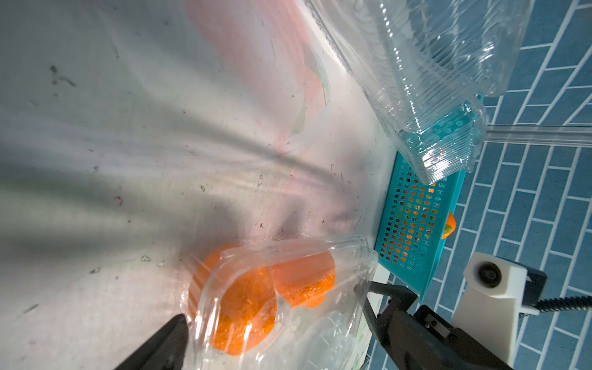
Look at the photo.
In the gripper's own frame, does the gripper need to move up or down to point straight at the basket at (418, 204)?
down
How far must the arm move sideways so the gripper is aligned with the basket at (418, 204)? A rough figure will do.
right 0.23 metres
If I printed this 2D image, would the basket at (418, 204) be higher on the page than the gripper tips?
yes
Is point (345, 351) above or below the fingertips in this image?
below
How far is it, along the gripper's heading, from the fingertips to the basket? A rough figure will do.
0.27 metres
